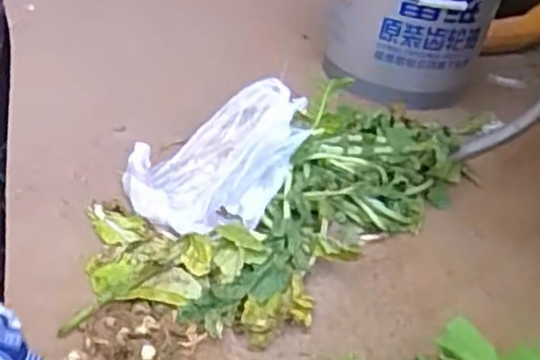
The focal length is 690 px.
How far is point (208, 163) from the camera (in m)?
0.829
